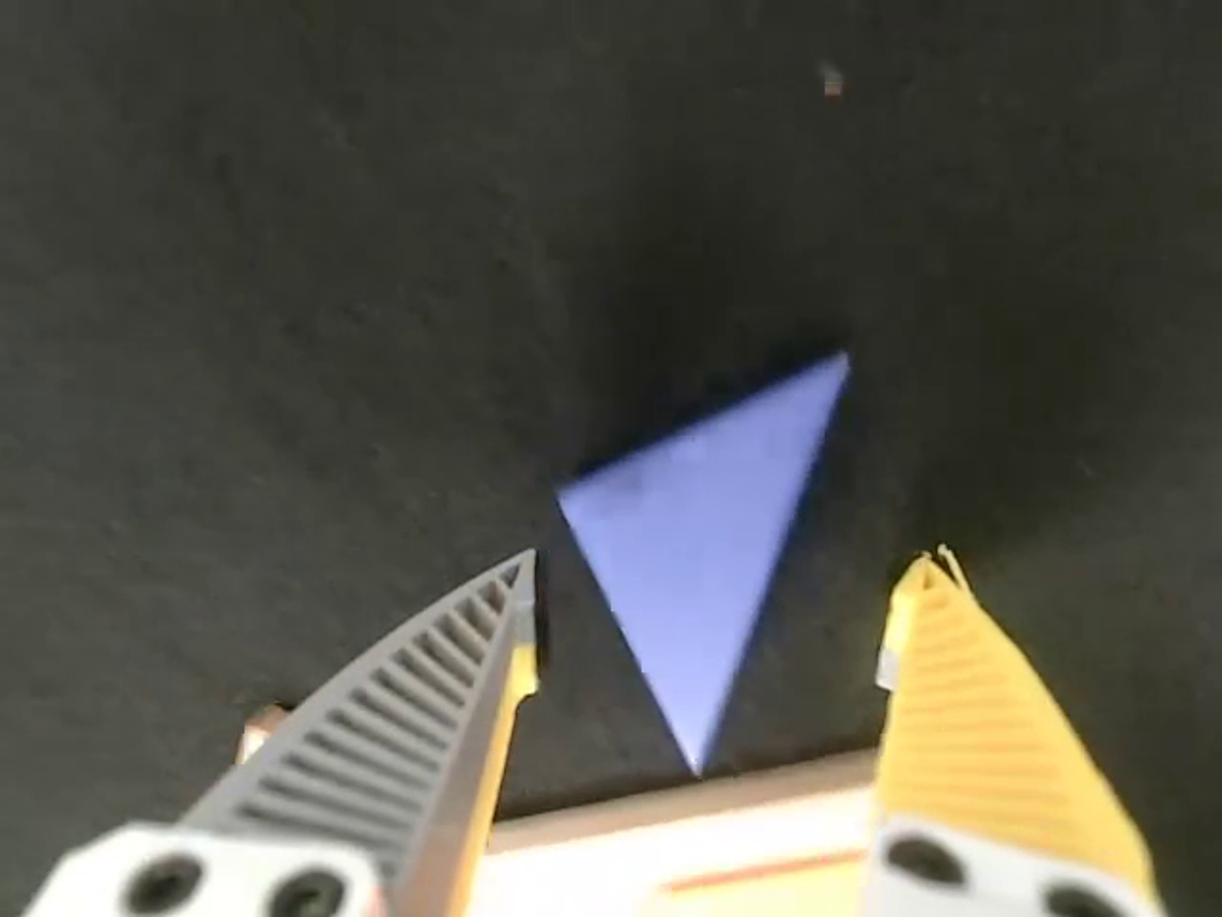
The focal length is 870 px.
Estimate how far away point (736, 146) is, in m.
0.113
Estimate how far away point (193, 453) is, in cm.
14.5
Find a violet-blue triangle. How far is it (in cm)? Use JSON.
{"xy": [697, 524], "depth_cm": 13.2}
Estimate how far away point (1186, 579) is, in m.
0.119
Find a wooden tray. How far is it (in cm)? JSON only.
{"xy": [745, 822], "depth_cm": 14.2}
